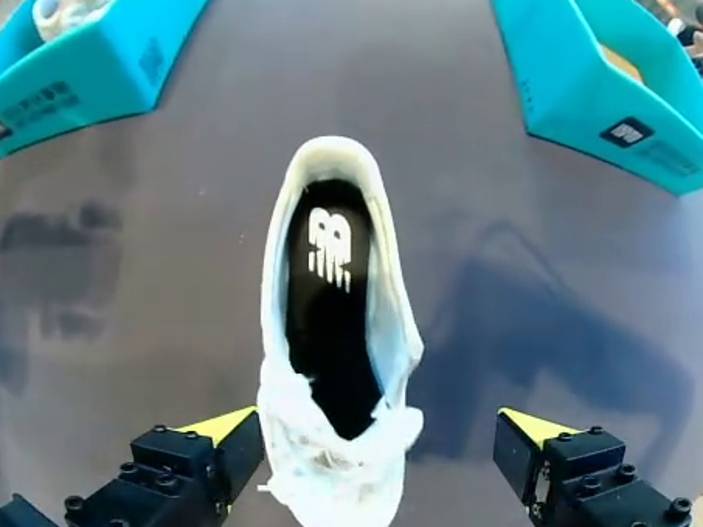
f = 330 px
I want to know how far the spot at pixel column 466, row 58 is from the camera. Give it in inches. 12.7 inches
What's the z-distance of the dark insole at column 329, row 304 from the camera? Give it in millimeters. 228 millimeters
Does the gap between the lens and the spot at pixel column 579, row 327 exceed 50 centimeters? No
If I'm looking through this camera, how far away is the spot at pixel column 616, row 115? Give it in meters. 0.229 meters
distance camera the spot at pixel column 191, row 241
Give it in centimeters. 25.9 centimeters
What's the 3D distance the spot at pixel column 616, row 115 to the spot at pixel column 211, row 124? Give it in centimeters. 40.7 centimeters
